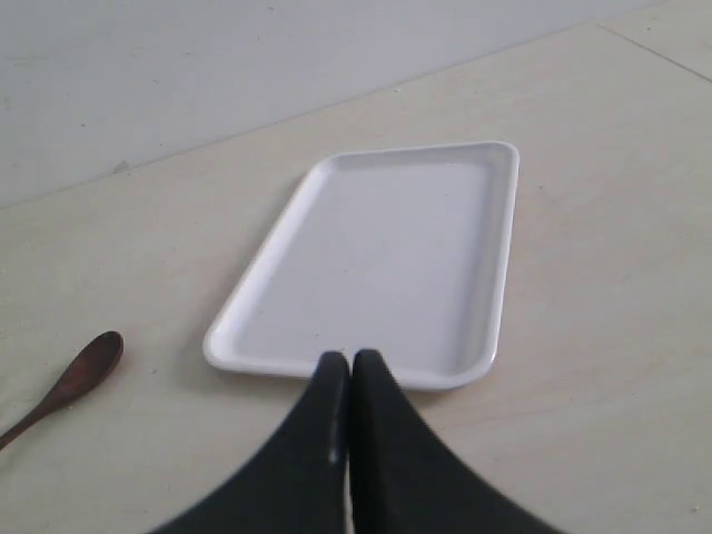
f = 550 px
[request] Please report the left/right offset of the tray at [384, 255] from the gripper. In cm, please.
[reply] Should be 3 centimeters right.
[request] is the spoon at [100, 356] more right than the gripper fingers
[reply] no
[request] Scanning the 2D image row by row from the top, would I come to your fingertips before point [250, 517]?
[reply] Yes.
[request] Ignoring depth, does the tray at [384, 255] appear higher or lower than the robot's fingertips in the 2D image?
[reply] The tray at [384, 255] is higher in the 2D image.
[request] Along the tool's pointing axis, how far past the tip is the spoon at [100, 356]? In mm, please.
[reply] 239 millimeters in the pointing direction.
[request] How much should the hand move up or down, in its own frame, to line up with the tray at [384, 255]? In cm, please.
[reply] It's 8 centimeters down.
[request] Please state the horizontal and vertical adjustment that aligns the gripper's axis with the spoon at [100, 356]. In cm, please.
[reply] Shift 18 centimeters left and 14 centimeters down.
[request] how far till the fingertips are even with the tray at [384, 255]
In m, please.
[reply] I'd say 0.28 meters.
